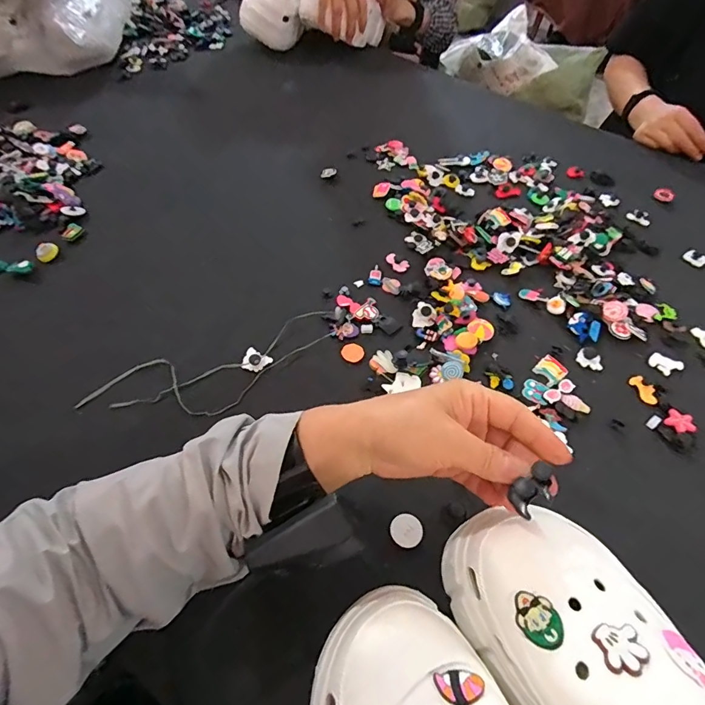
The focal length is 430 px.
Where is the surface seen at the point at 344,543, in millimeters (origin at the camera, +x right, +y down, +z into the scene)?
(-4, 110, 248)

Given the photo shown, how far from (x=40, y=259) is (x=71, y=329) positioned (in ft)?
0.466

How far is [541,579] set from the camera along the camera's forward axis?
25.1 cm

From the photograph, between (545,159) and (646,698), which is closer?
(646,698)

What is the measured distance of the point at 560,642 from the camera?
0.231 meters

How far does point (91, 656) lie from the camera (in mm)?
279

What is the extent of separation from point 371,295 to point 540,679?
1.205ft

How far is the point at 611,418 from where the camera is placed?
415 mm

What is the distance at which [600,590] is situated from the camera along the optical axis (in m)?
0.253

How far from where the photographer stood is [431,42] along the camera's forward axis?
3.398ft

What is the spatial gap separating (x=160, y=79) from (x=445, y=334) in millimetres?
736

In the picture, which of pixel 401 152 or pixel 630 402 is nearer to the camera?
pixel 630 402

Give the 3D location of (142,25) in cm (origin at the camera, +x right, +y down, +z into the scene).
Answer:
(-41.9, -65.3, 86.1)

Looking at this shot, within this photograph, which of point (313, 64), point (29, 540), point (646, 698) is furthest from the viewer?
point (313, 64)

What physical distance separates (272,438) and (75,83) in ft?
2.855

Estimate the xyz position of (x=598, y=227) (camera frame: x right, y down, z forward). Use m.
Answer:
(0.320, -0.162, 0.561)

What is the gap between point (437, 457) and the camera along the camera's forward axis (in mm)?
261

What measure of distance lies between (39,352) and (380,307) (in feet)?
1.743

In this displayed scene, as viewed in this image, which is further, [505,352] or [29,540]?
[505,352]

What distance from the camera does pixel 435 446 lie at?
0.856ft

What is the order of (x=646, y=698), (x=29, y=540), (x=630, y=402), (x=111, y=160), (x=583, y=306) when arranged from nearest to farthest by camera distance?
(x=646, y=698), (x=29, y=540), (x=630, y=402), (x=583, y=306), (x=111, y=160)

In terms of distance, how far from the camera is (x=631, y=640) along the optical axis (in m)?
0.225

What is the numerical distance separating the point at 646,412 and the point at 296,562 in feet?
1.203
